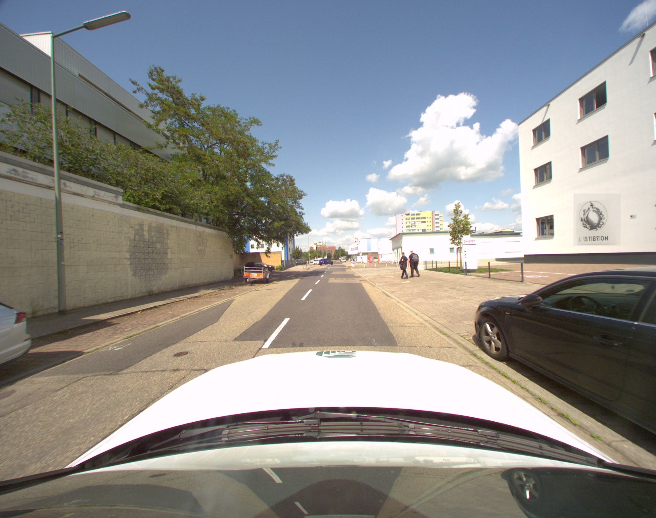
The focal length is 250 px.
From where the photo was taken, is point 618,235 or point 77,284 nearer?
point 77,284

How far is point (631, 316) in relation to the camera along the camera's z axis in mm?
2005

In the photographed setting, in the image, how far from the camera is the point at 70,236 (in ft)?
26.6

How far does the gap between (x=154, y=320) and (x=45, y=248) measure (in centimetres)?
403

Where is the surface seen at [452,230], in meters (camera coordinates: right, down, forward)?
(10.08, -2.27, 20.58)

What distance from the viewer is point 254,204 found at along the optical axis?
17259 mm

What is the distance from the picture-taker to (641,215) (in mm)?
14560

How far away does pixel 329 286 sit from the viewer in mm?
14230

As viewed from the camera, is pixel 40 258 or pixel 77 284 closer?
pixel 40 258

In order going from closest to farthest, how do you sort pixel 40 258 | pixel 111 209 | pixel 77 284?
pixel 40 258
pixel 77 284
pixel 111 209

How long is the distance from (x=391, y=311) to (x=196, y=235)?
13219 millimetres

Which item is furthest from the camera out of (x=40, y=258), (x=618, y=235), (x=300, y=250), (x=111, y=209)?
(x=300, y=250)

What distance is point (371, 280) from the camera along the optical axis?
58.7 feet

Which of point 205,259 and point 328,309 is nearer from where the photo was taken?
point 328,309

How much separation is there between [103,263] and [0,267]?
277 cm

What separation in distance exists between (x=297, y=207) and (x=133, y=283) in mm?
16395

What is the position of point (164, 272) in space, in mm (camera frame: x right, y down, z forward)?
(-8409, 733, 12310)

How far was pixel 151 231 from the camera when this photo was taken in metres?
11.5

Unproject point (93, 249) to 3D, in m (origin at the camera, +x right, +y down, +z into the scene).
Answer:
(-8.61, -0.30, 8.82)

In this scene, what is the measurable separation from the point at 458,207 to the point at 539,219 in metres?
8.58

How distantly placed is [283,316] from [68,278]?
7.30 metres

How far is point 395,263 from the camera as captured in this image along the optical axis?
4192 centimetres

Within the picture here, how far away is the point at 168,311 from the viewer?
27.7 feet
